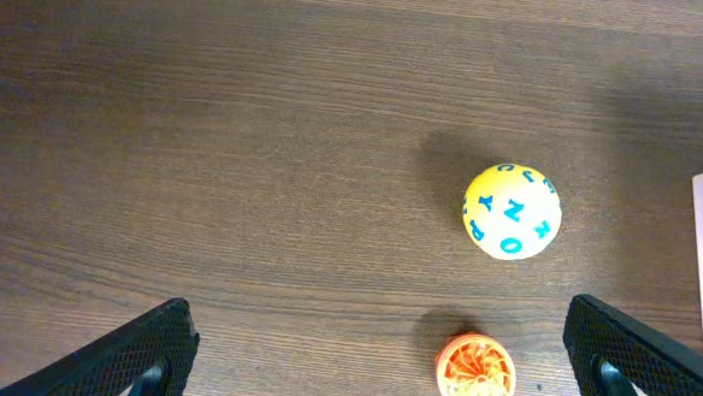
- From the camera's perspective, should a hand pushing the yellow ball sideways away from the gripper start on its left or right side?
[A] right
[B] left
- B
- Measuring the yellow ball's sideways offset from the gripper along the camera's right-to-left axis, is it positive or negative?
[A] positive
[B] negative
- B
